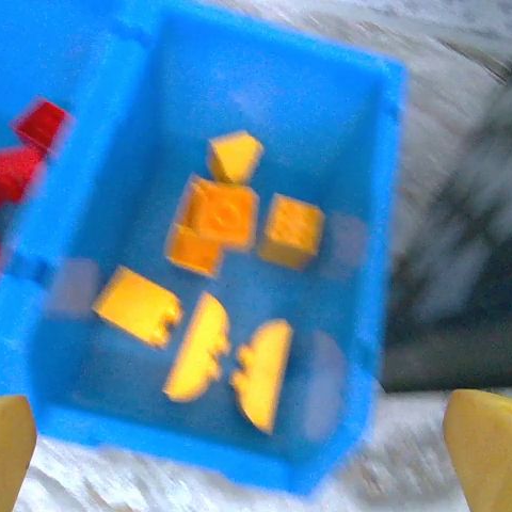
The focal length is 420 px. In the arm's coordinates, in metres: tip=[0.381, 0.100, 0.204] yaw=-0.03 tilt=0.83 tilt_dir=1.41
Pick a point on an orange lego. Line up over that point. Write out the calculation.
Orange lego: pixel (292, 234)
Where the gripper would land: (201, 421)
Offset right in the picture ~ 0.058 m
Offset up in the picture ~ 0.114 m
Picture right, in the arm's axes = (cos(yaw), sin(yaw)) = (cos(-0.03), sin(-0.03)) = (1.000, -0.030)
Picture up, in the arm's axes = (-sin(yaw), cos(yaw)) = (0.030, 1.000)
Move = offset right * picture right + offset up * picture up = 0.058 * (1.000, -0.030) + 0.114 * (0.030, 1.000) = (0.061, 0.112) m
Goal = tip + move = (0.381, 0.100) + (0.061, 0.112) = (0.442, 0.212) m
Distance to move = sqrt(0.061**2 + 0.112**2) = 0.128 m
Lined up to begin with (within 0.02 m)? 0.128 >= 0.02, so no
